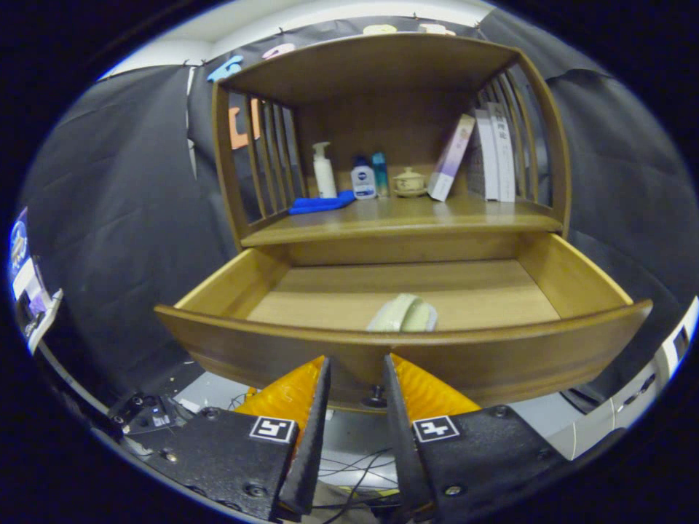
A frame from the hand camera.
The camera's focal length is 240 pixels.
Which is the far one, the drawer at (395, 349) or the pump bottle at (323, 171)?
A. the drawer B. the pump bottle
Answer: B
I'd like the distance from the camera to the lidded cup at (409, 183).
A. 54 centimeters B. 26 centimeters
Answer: A
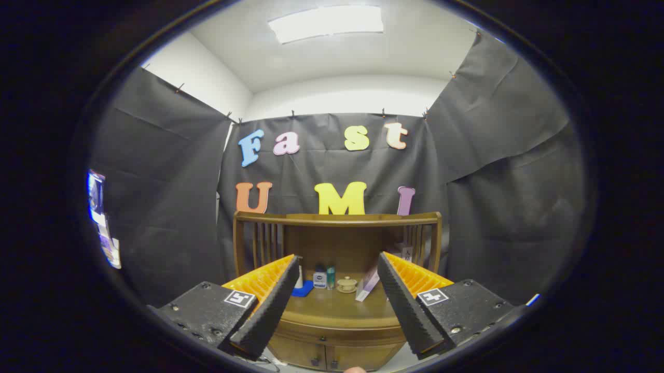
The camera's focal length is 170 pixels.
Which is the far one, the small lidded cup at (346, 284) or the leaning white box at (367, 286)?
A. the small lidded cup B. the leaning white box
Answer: A
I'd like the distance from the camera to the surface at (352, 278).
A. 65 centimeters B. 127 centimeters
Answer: A
